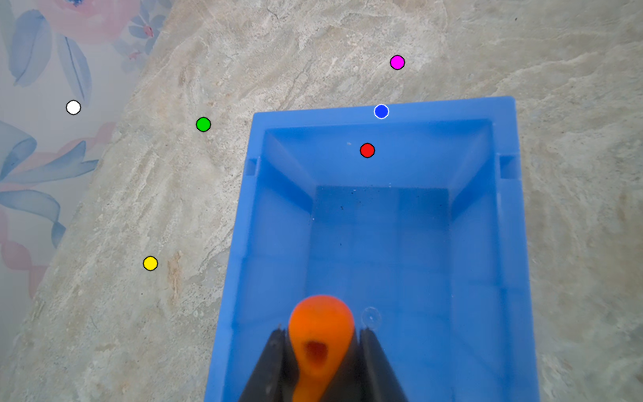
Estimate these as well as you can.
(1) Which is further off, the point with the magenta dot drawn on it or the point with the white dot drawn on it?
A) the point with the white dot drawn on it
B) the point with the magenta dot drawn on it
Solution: A)
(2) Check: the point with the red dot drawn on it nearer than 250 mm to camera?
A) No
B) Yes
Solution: B)
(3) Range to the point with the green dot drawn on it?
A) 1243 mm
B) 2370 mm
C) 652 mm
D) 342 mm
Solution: D)
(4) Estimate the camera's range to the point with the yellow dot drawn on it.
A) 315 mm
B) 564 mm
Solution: A)
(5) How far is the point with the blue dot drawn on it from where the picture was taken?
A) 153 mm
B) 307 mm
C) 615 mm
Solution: A)
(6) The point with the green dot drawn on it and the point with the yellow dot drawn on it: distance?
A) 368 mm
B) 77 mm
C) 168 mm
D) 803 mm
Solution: C)
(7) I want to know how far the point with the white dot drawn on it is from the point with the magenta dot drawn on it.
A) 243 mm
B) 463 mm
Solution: B)
